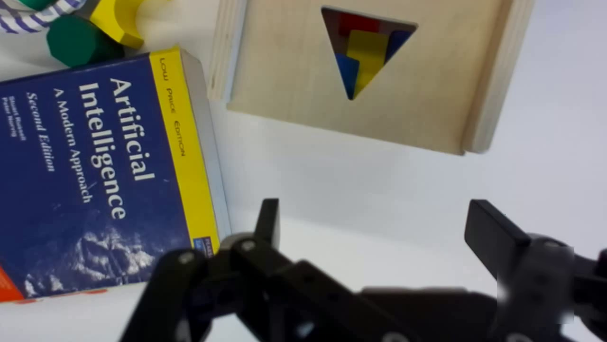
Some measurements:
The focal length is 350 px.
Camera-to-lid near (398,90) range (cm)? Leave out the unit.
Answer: 18.0
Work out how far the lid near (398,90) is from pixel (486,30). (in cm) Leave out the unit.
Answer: 5.0
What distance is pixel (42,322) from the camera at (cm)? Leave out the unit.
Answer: 35.3
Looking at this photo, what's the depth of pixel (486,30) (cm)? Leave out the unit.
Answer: 17.1
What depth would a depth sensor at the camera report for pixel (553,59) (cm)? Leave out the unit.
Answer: 28.0
